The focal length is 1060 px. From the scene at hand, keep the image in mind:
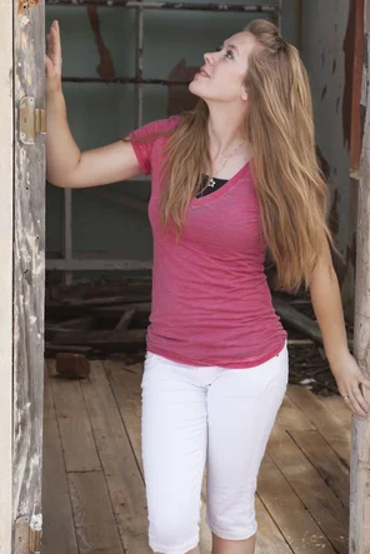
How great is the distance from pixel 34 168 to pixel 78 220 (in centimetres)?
690

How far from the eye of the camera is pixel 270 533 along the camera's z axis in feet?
14.0

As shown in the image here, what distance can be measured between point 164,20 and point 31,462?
278 inches

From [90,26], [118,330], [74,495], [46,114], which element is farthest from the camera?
[90,26]

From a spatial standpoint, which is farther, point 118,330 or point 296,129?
point 118,330

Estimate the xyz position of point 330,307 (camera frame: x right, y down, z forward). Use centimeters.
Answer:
(42, 9, 308)

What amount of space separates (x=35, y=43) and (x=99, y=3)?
254 inches

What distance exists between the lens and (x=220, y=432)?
9.66 feet

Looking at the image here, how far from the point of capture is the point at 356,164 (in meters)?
7.96

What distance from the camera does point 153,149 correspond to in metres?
3.07

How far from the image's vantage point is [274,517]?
4461 mm

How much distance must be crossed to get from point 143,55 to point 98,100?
57 cm

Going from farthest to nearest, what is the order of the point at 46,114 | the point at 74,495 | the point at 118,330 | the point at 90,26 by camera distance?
the point at 90,26 → the point at 118,330 → the point at 74,495 → the point at 46,114

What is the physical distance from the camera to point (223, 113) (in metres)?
3.01

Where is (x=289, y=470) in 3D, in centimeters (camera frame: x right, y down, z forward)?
(49, 91, 501)

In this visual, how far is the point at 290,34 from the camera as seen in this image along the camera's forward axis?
965cm

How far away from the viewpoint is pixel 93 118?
31.3ft

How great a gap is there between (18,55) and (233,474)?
4.20ft

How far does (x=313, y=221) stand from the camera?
116 inches

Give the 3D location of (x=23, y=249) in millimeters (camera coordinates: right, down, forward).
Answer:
(-427, -73, 2820)

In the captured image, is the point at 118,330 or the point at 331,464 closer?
the point at 331,464

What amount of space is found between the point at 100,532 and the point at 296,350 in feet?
10.2

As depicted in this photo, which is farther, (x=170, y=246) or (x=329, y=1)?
(x=329, y=1)
